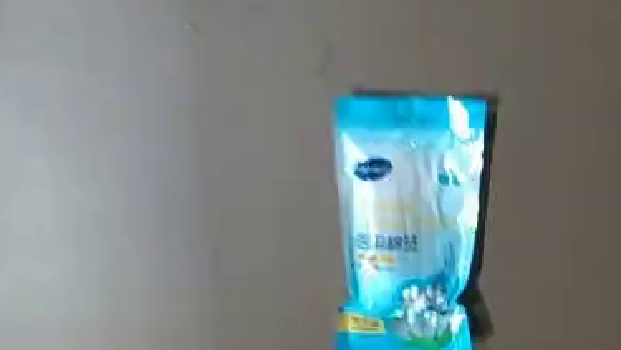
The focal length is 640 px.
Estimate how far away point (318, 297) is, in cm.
43.5
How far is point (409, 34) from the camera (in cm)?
38.7
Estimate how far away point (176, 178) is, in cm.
41.7
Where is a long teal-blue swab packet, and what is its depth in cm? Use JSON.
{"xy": [408, 151], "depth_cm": 40.0}
